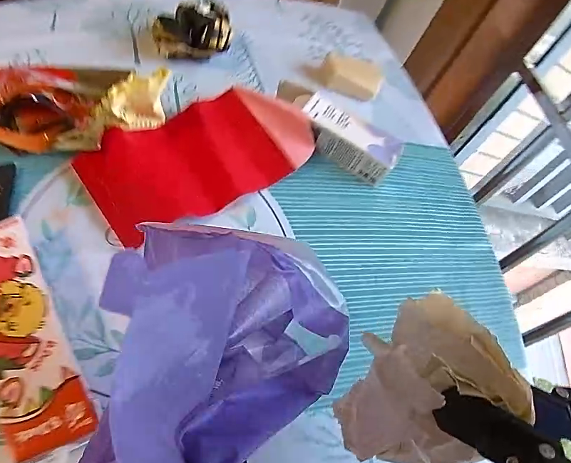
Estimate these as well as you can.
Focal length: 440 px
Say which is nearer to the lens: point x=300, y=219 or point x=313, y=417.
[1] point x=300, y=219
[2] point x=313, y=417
[2]
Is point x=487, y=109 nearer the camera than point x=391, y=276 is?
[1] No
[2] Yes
[1]
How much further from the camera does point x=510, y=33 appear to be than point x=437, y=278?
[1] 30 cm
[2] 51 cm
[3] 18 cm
[3]
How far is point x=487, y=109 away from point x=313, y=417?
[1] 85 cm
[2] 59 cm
[2]
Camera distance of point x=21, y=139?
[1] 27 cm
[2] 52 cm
[1]
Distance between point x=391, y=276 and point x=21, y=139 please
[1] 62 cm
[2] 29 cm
[2]
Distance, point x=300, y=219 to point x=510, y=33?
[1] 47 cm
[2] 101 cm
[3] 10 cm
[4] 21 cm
[1]
